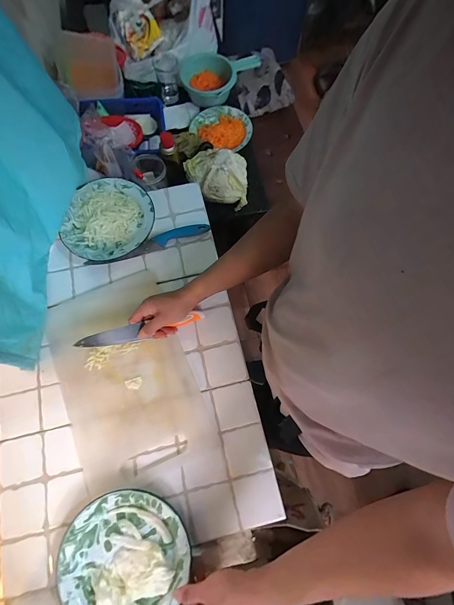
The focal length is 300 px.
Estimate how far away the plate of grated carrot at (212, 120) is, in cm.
100.1
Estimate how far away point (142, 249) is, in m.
0.667
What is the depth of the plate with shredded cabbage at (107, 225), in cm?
68.2
